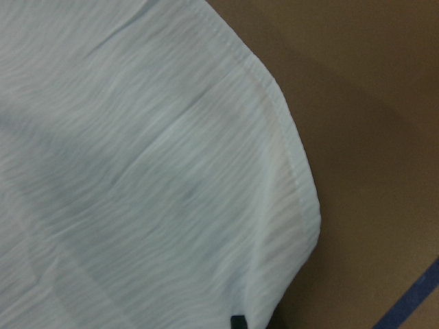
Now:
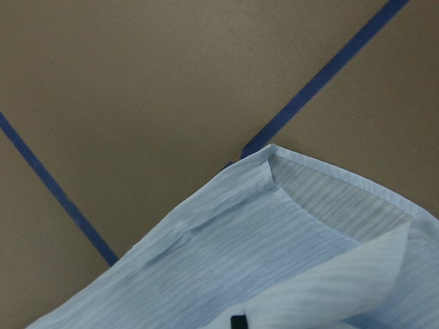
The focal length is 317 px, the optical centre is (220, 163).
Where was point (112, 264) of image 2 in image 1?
out of view
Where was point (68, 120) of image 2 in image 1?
out of view
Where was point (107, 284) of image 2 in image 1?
out of view
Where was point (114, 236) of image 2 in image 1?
out of view
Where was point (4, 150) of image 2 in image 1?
out of view
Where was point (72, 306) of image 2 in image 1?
out of view
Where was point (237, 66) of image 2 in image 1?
out of view
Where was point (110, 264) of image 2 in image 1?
out of view
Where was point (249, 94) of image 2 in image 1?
out of view
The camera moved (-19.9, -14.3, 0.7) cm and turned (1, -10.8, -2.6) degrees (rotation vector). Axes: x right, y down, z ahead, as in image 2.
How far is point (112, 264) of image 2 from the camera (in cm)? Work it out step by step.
In image 1: out of view, so can't triangulate
Depth ≈ 25.5 cm
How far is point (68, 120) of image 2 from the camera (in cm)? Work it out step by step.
In image 1: out of view, so can't triangulate
Depth ≈ 27.5 cm
